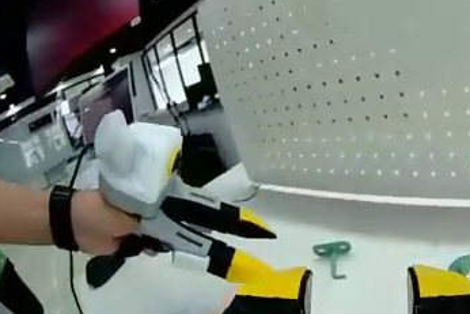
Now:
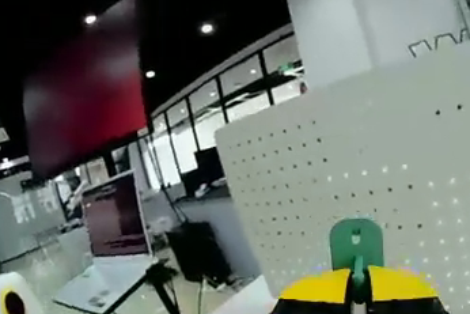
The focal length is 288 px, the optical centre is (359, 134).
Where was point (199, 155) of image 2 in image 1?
[201, 68]
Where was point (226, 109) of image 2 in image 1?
hidden
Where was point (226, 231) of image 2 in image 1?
[224, 138]
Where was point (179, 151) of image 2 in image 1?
[185, 69]
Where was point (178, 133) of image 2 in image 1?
[184, 53]
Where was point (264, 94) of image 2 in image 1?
hidden
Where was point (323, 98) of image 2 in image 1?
out of view
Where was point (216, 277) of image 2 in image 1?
hidden
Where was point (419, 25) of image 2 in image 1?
out of view
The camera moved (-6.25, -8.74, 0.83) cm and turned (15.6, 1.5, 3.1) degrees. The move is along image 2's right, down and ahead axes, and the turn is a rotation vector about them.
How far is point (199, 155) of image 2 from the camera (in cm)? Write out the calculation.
Match in image 1: (201, 68)
Lens distortion: too large to triangulate
Depth by eye ~ 261.9 cm
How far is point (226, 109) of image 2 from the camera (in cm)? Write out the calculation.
Match in image 1: hidden, so can't triangulate
Depth by eye ~ 439.6 cm
